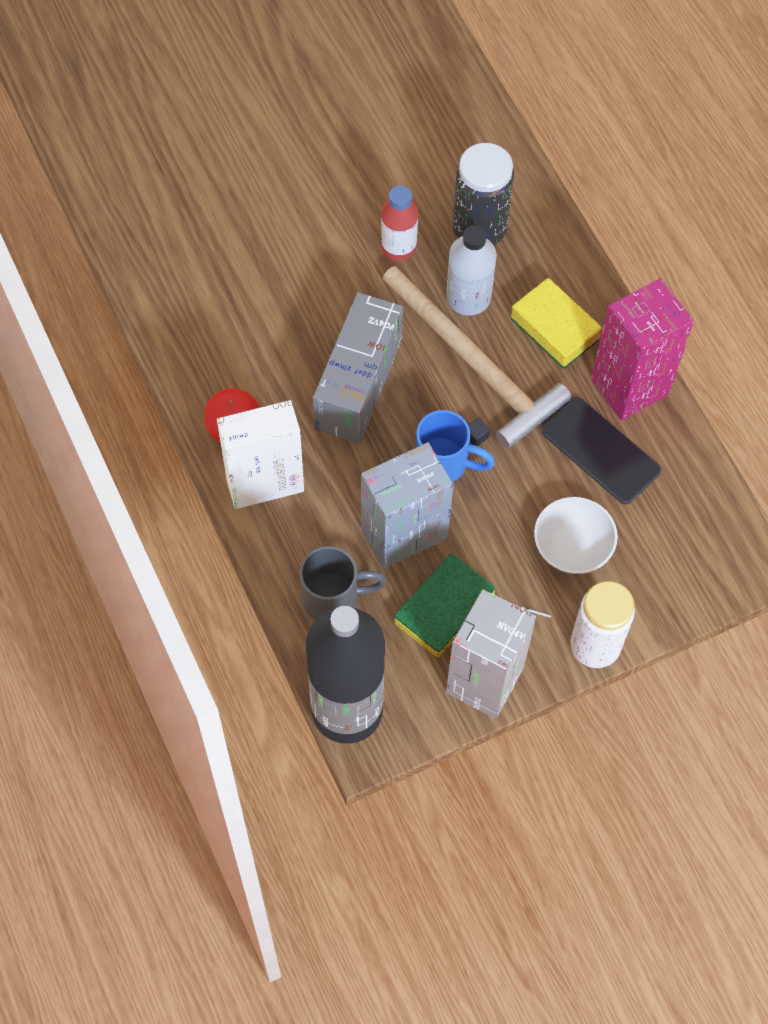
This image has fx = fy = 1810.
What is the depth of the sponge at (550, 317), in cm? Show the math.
True span ≈ 11.0 cm
Opposite edges: (526, 294), (585, 351)
Span in the image = √((585 − 526)² + (351 − 294)²) = 82 px
Depth = focal length × true span / span in the image = 1810 × 11.0 / 82 = 242.8 cm
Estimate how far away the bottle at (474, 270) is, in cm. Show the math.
True span ≈ 6.0 cm
Opposite edges: (448, 268), (493, 272)
Span in the image = √((493 − 448)² + (272 − 268)²) = 45 px
Depth = focal length × true span / span in the image = 1810 × 6.0 / 45 = 241.3 cm
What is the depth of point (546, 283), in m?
2.425
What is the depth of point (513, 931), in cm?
294.5
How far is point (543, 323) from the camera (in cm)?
240.0
